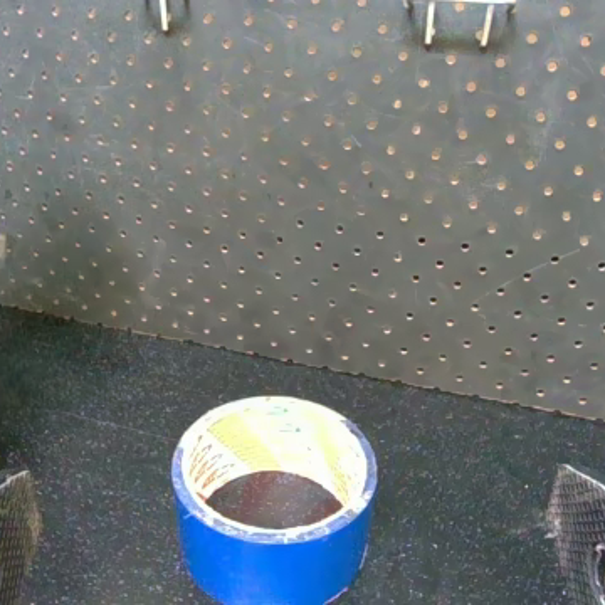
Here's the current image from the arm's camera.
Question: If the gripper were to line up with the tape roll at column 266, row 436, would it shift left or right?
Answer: Pretty sure it's left.

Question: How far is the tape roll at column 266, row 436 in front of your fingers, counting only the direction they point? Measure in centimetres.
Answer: Roughly 15.6 centimetres.

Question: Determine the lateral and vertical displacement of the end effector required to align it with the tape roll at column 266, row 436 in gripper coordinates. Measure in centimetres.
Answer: It's 1.8 centimetres to the left and 12.9 centimetres down.

